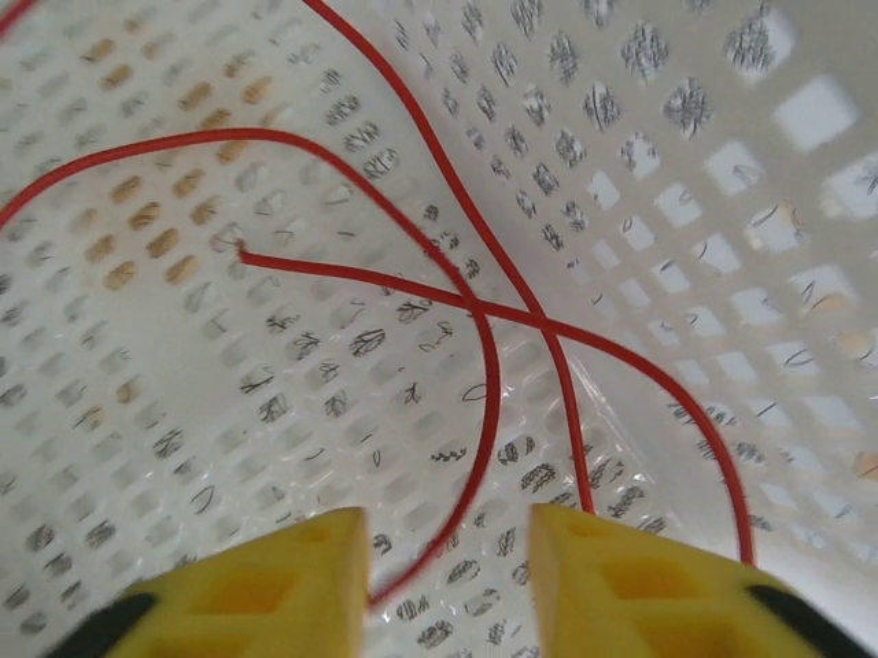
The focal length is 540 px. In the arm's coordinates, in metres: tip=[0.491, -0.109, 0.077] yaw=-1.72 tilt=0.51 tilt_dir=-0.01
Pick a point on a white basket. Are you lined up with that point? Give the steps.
White basket: at (711, 243)
Going straight down, the gripper lands at: (462, 471)
Offset right in the picture ≈ 0.046 m
Offset up in the picture ≈ 0.048 m
Picture right, in the arm's axes = (cos(yaw), sin(yaw)) = (cos(-1.72), sin(-1.72)) = (-0.149, -0.989)
Picture up, in the arm's axes = (-sin(yaw), cos(yaw)) = (0.989, -0.149)
Move = offset right × picture right + offset up × picture up = 0.046 × (-0.149, -0.989) + 0.048 × (0.989, -0.149) = (0.041, -0.053) m
Target = tip + move = (0.491, -0.109) + (0.041, -0.053) = (0.532, -0.162) m
Length of the move = √(0.041² + (-0.053)²) = 0.067 m
Lined up (within 0.02 m)? 0.067 ≥ 0.02, so no
